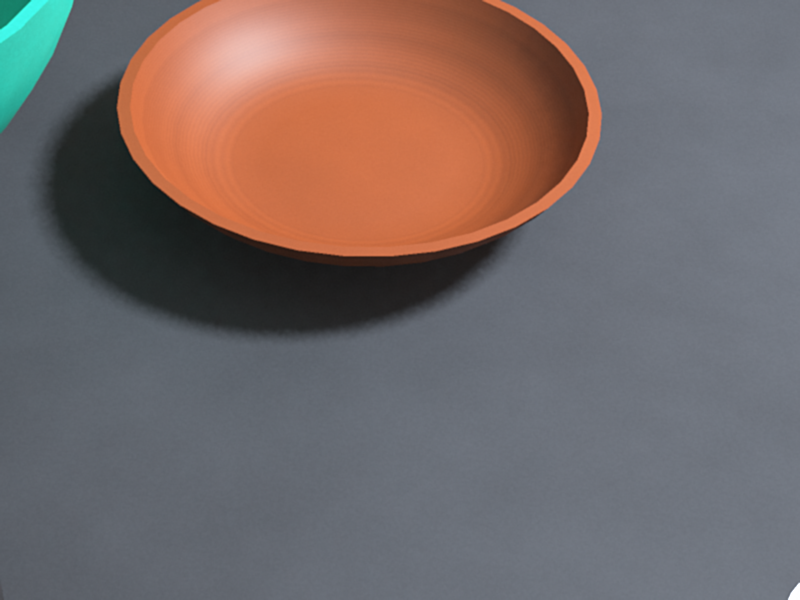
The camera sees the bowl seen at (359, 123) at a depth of 433 millimeters.
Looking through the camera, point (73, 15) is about 470 millimeters away.
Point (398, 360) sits 377 millimeters from the camera.
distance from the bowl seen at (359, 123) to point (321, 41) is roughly 30 millimeters
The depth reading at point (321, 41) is 449 millimeters.
